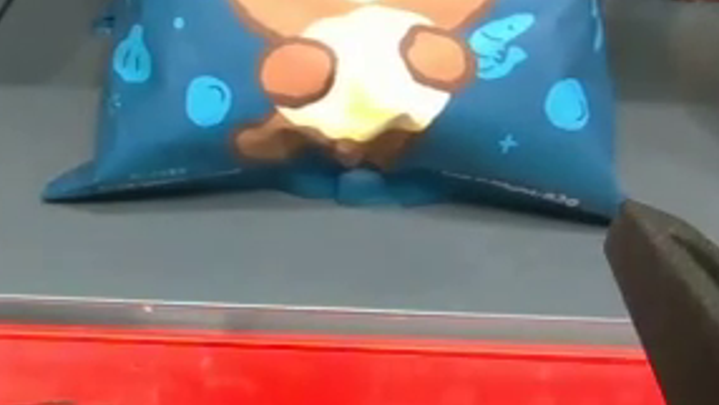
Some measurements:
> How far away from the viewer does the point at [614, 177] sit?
The camera is 28 cm from the point at [614, 177].
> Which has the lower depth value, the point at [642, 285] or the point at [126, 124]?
The point at [642, 285] is nearer the lens.
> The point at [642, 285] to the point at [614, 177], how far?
approx 16 cm
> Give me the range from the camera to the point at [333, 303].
It's roughly 25 cm from the lens.
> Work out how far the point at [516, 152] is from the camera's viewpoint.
26 cm from the camera.
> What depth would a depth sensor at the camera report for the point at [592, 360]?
Maybe 25 cm.
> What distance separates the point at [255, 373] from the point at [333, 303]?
roughly 3 cm
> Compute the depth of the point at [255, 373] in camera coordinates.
It's roughly 24 cm from the lens.
